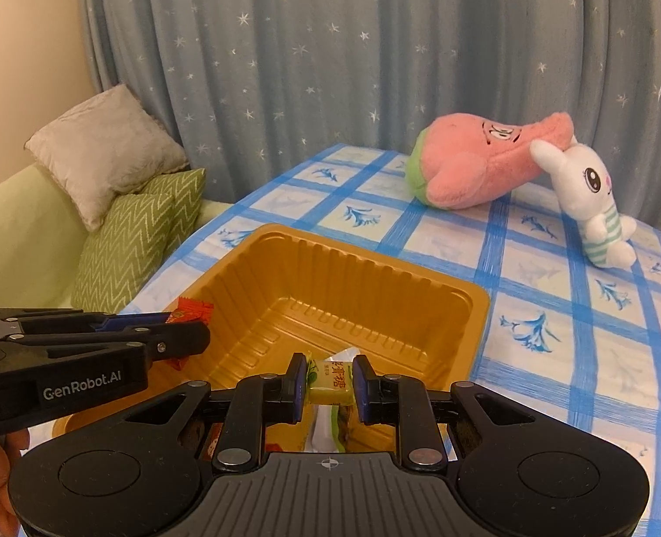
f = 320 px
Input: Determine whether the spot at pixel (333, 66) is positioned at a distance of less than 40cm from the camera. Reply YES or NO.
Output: NO
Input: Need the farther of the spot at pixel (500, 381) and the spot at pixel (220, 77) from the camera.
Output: the spot at pixel (220, 77)
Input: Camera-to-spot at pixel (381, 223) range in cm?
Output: roughly 41.8cm
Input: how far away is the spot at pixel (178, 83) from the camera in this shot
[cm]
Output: roughly 81.2cm
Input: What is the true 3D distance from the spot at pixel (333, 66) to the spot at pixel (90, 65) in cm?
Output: roughly 107.2cm
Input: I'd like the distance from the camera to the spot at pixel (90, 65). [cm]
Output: roughly 84.8cm
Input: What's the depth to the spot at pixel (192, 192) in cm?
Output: roughly 82.3cm
